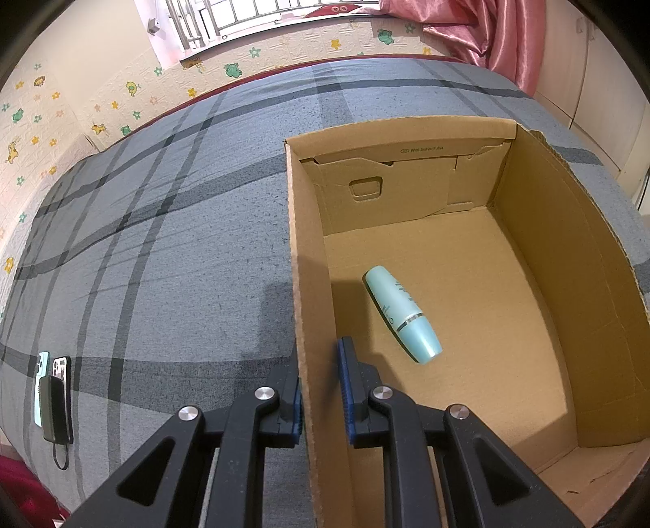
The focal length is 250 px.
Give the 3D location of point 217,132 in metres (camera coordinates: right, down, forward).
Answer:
(-0.224, -0.326, 0.442)

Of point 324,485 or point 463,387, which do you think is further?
point 463,387

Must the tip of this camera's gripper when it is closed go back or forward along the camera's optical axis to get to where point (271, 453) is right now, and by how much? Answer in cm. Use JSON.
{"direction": "forward", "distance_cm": 2.9}

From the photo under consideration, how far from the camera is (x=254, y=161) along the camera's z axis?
1.153 feet

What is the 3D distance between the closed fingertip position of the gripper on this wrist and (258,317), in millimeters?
109

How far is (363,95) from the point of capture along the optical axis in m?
0.418

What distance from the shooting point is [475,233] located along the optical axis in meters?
0.220

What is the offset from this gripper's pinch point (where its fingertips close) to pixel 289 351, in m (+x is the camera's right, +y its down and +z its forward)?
(-0.026, 0.024, 0.073)

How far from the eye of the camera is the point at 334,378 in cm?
11.5

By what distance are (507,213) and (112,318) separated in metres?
0.508

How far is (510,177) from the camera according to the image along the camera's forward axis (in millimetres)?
185

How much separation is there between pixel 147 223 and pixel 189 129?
0.332m

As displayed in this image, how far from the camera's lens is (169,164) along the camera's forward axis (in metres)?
0.425

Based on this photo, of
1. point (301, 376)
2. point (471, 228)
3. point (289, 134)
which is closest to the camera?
point (301, 376)

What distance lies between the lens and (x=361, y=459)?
0.150 metres

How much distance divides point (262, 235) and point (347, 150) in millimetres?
139

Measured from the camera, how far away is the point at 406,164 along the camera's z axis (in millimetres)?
189

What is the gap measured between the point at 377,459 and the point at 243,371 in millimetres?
132

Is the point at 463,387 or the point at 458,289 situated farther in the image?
the point at 458,289

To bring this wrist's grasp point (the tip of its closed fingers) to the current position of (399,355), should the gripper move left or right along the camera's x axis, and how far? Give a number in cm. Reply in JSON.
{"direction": "right", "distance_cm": 6.2}

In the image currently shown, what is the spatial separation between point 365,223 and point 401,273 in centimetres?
6.4

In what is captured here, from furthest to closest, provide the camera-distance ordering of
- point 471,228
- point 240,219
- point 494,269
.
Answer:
1. point 240,219
2. point 471,228
3. point 494,269

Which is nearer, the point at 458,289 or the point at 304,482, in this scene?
the point at 304,482

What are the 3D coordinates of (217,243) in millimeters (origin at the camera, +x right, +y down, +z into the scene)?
(-124, -45, 280)

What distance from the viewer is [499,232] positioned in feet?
0.705

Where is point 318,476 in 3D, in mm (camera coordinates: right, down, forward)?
(-1, 67, 67)

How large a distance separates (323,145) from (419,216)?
127 millimetres
